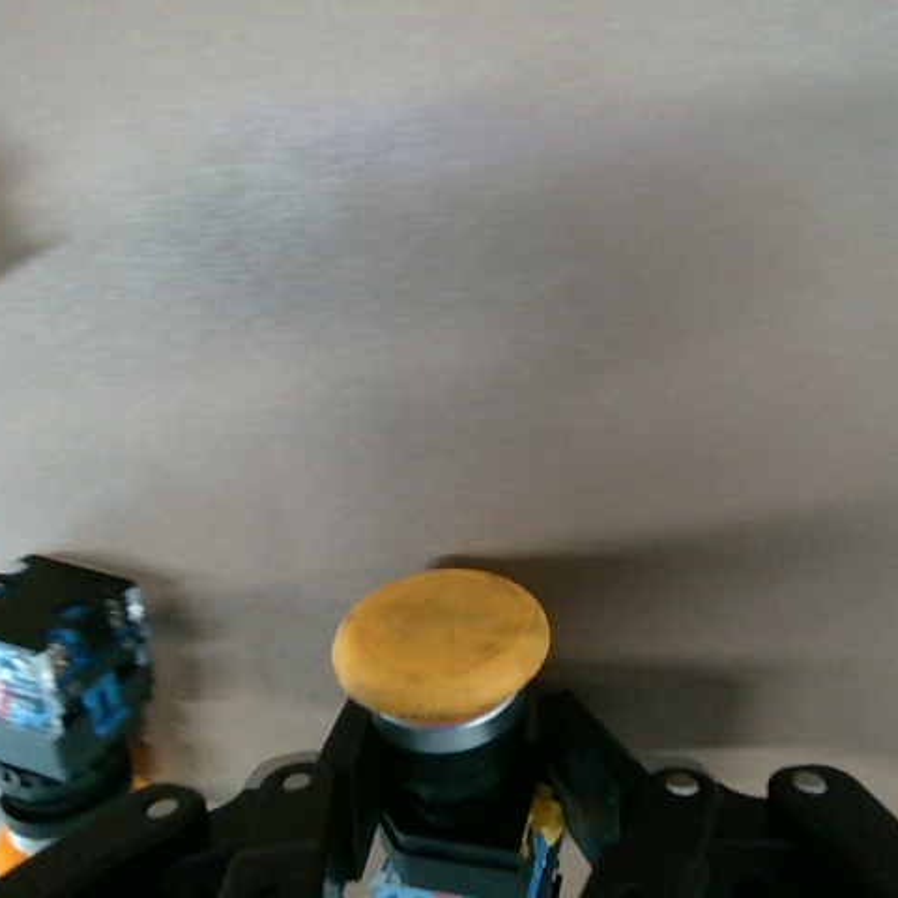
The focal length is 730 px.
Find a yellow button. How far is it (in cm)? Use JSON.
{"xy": [436, 646], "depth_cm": 11.9}
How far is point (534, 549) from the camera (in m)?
0.14
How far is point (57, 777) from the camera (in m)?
0.17
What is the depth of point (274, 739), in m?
0.19
